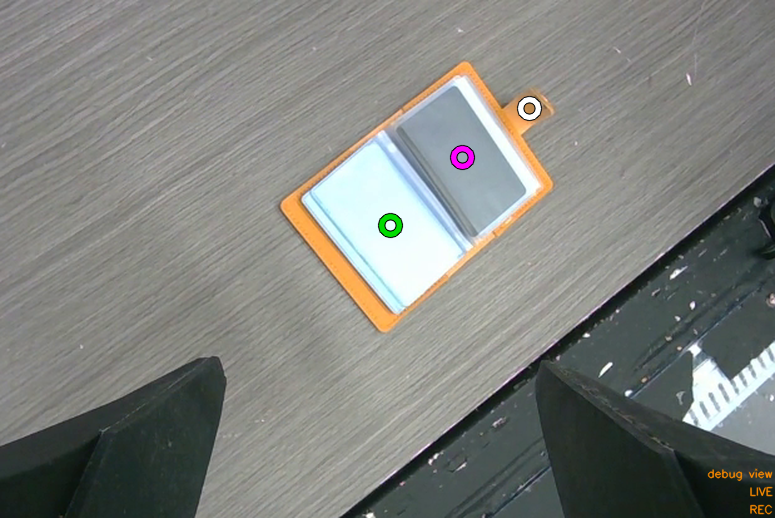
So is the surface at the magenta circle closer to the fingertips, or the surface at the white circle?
The closer one is the surface at the magenta circle.
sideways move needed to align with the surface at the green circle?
0.6 centimeters right to line up with the surface at the green circle.
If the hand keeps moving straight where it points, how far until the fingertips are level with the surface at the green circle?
17.6 centimeters forward.
